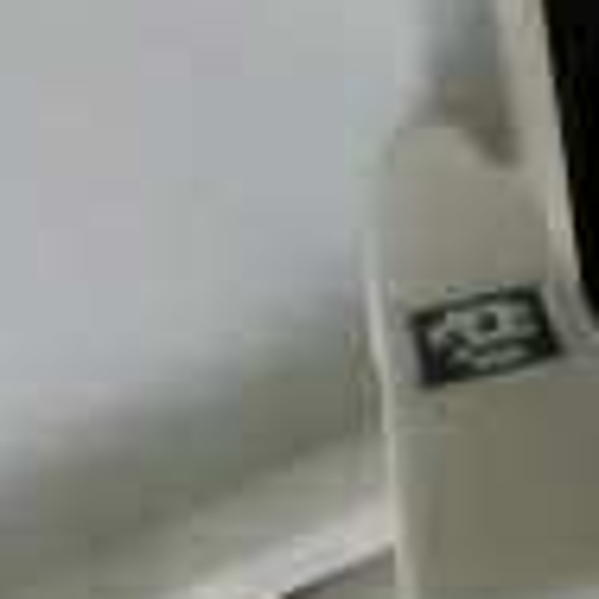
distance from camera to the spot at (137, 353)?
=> 0.232 m
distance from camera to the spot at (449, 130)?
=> 0.217 m
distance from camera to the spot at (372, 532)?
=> 0.210 m
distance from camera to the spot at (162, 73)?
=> 0.221 m
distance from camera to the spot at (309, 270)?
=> 0.228 m
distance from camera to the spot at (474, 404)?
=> 0.130 m
